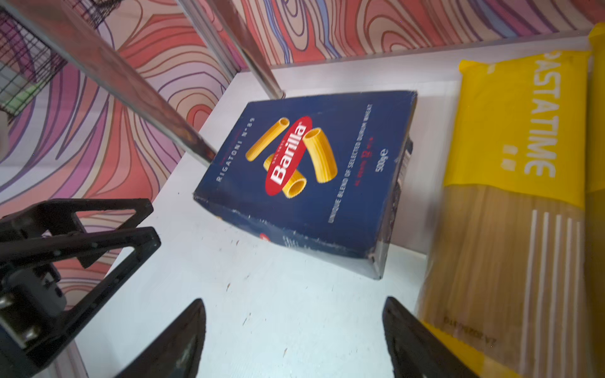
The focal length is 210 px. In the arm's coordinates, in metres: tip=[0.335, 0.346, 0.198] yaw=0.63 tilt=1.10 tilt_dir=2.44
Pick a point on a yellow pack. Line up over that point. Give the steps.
Yellow pack: at (520, 131)
Going straight down, the gripper lands at: (357, 325)
Error right in the image ≈ 0.165 m
Error up in the image ≈ 0.117 m
Image right, in the arm's axes = (cos(yaw), sin(yaw)) = (cos(0.63), sin(0.63)) = (0.808, 0.589)
Image up, in the arm's axes = (-sin(yaw), cos(yaw)) = (-0.589, 0.808)
Move = error right · image right + error up · image up = 0.165 · (0.808, 0.589) + 0.117 · (-0.589, 0.808) = (0.064, 0.192) m
New position = tip + move = (0.335, 0.346) + (0.064, 0.192) = (0.399, 0.538) m
Distance to move = √(0.064² + 0.192²) = 0.202 m
Lined up to begin with (within 0.02 m)? 0.202 ≥ 0.02, so no
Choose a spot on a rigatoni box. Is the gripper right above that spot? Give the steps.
Rigatoni box: at (299, 180)
Going straight down, the gripper lands at: (357, 325)
Error right in the image ≈ -0.010 m
Error up in the image ≈ 0.097 m
Image right, in the arm's axes = (cos(yaw), sin(yaw)) = (cos(0.63), sin(0.63)) = (0.808, 0.589)
Image up, in the arm's axes = (-sin(yaw), cos(yaw)) = (-0.589, 0.808)
Move = error right · image right + error up · image up = -0.010 · (0.808, 0.589) + 0.097 · (-0.589, 0.808) = (-0.065, 0.072) m
New position = tip + move = (0.335, 0.346) + (-0.065, 0.072) = (0.270, 0.418) m
Distance to move = √((-0.065)² + 0.072²) = 0.097 m
Lined up (within 0.02 m)? 0.097 ≥ 0.02, so no
